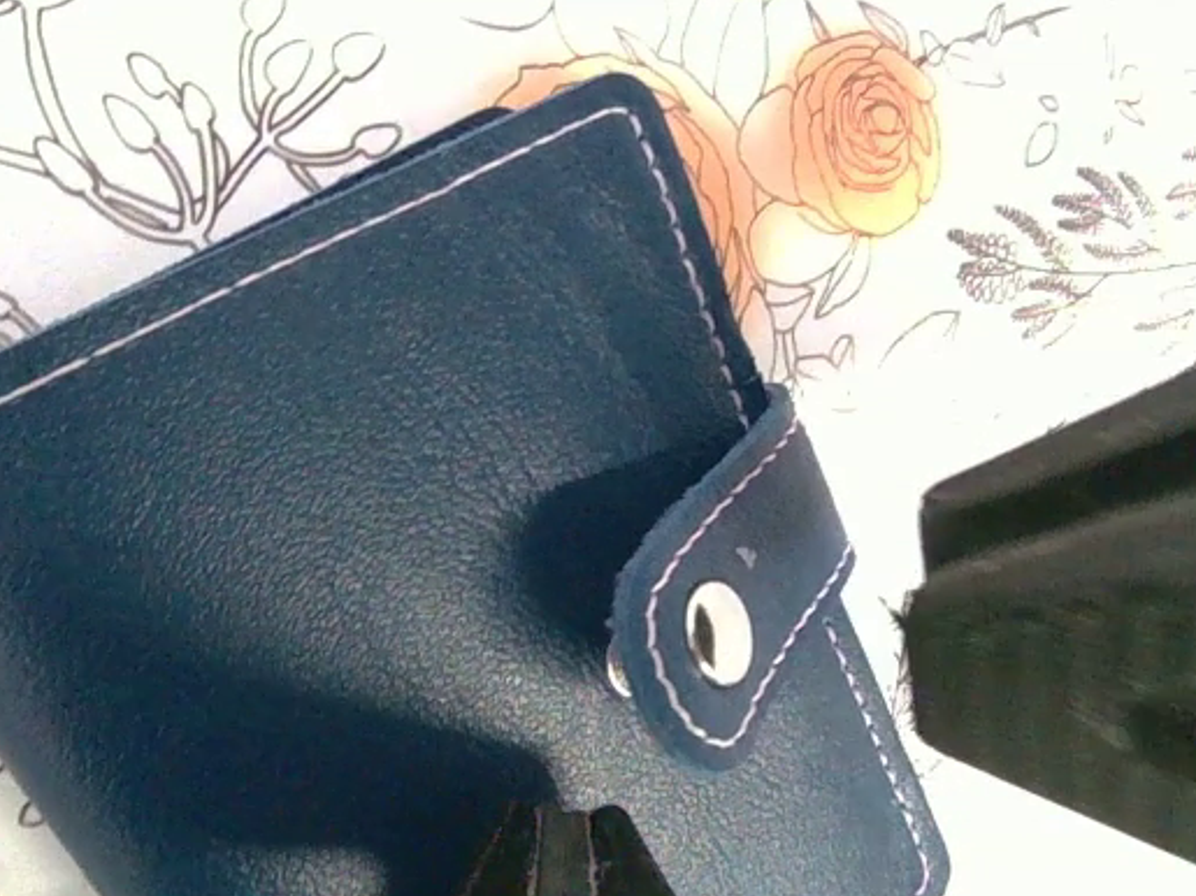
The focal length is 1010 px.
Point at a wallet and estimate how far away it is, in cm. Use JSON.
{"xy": [356, 551], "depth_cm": 8.6}
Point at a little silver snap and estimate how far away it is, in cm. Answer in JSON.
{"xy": [718, 613], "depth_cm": 9.6}
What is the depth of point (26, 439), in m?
0.074
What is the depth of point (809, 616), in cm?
10.6
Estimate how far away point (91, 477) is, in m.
0.076
